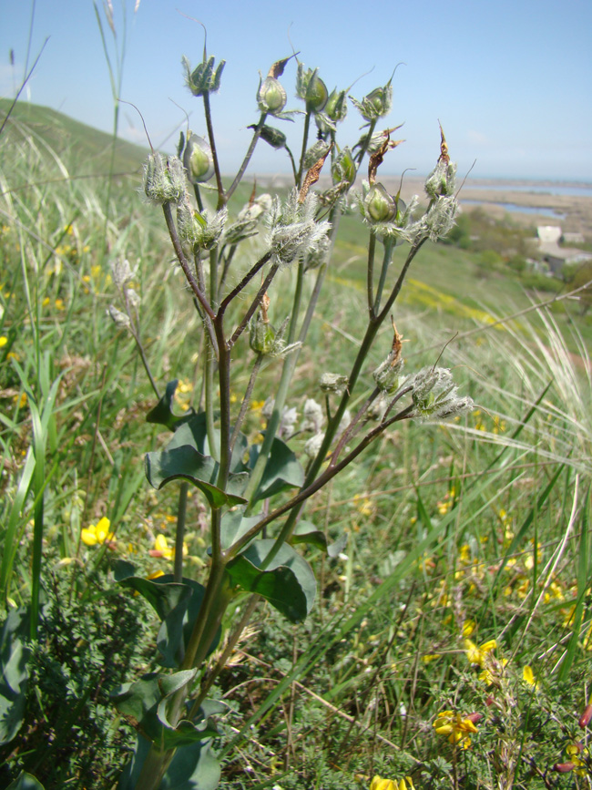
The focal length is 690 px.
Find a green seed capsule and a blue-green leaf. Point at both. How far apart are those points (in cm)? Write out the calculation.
Green seed capsule: pixel (198, 159), depth ≈ 25.8 cm
Blue-green leaf: pixel (154, 710), depth ≈ 23.5 cm
Offset across the image ≈ 19.5 cm
Depth offset = 25.8 - 23.5 = 2.3 cm
Distance = sqrt(offset across the image^2 + depth offset^2) = sqrt(19.5^2 + 2.3^2) = 19.6 cm
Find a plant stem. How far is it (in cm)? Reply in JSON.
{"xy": [185, 261], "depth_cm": 20.8}
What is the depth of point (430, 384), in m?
0.222
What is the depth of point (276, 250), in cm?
20.7
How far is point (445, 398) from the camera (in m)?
0.224
